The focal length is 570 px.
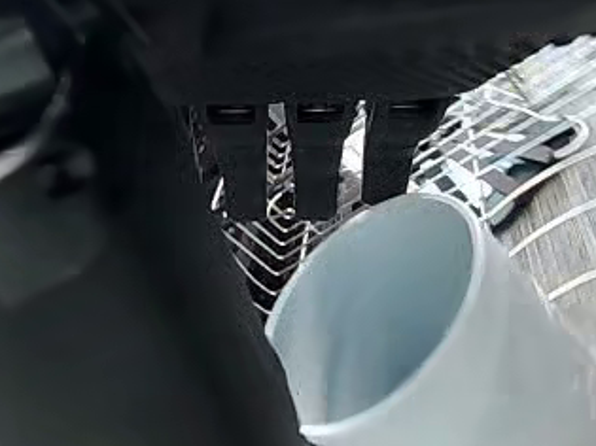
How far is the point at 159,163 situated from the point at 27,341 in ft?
0.068

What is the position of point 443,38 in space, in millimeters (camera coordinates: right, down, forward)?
(15, -19, 62)

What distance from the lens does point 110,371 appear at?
5.5 cm

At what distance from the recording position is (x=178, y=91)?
0.068 metres

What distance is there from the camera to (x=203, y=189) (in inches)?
2.50

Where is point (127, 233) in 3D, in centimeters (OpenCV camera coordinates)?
(-1.6, 0.1, 5.3)

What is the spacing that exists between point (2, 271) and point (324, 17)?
3.8 cm

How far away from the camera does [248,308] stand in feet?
0.230

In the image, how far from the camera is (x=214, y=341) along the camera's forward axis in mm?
63

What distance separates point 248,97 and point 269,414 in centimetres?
4.1

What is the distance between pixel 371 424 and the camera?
14.0 cm

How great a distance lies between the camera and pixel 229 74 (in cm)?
6.7

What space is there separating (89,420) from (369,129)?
0.099 meters

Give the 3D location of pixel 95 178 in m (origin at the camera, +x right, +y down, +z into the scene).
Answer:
(-0.018, -0.004, 0.051)

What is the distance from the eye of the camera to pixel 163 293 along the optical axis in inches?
2.24

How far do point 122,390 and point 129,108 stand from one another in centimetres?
2.8

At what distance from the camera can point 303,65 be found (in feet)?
0.219
